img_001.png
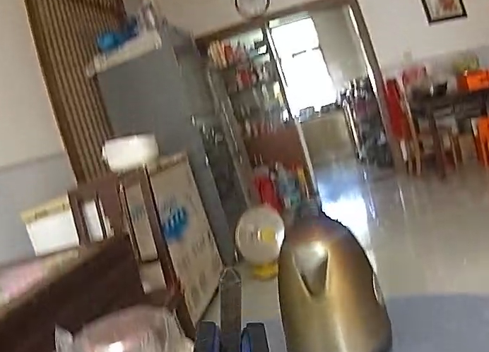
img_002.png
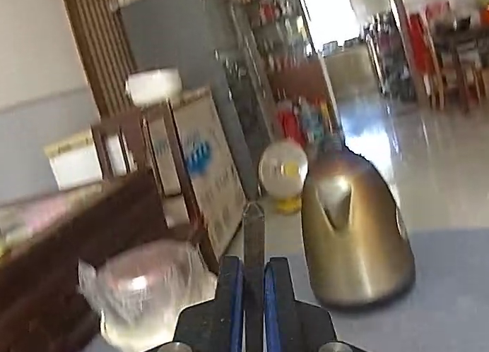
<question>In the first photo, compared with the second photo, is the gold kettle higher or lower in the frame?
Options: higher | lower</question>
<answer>lower</answer>
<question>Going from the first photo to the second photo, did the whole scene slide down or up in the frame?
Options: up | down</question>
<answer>up</answer>
